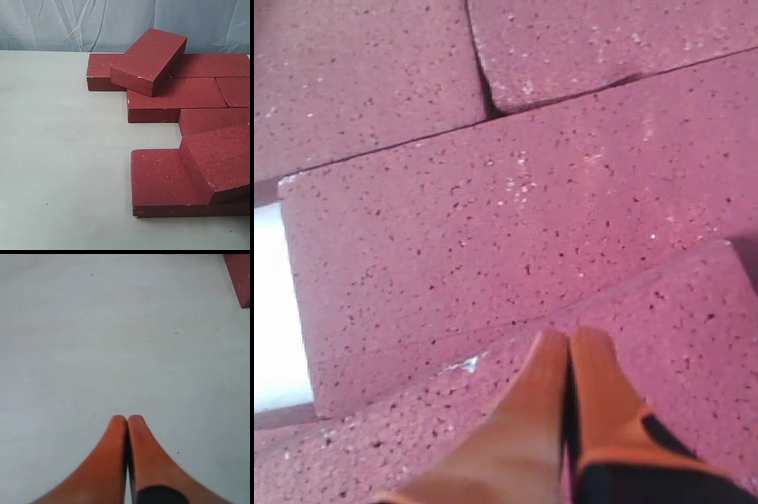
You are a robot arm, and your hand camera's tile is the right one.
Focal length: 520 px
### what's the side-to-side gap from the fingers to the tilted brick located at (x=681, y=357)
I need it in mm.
35 millimeters to the right

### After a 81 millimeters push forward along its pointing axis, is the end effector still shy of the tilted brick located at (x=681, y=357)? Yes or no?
no

